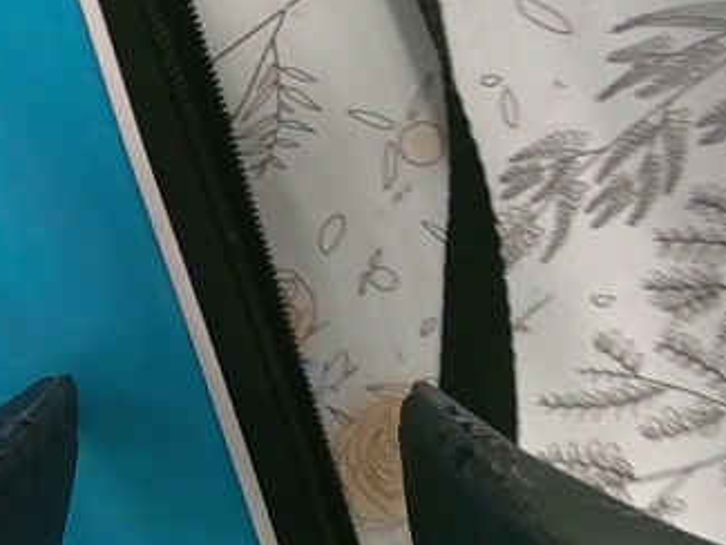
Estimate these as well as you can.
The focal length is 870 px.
TCP to the black strap near (476, 338) along tool axis: 26 mm.
the black strap near (476, 338) offset left or right: Right by 49 mm.
